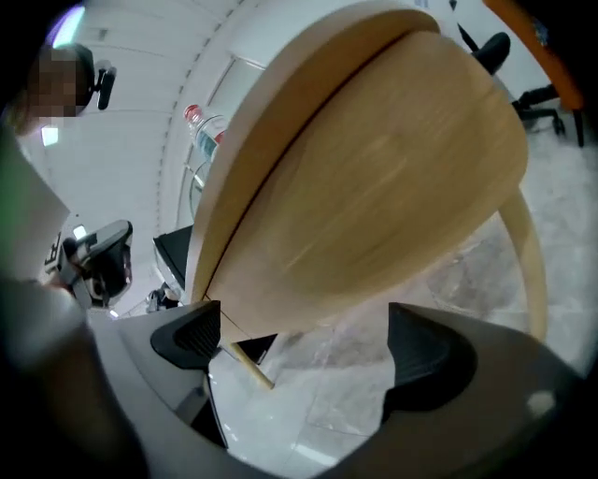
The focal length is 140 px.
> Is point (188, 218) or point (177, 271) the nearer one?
Point (177, 271)
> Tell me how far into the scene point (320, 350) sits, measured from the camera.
52.2 cm
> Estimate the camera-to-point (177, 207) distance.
226.4 cm
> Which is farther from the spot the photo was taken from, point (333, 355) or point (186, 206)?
Point (186, 206)
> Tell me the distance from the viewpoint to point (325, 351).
49.9 cm
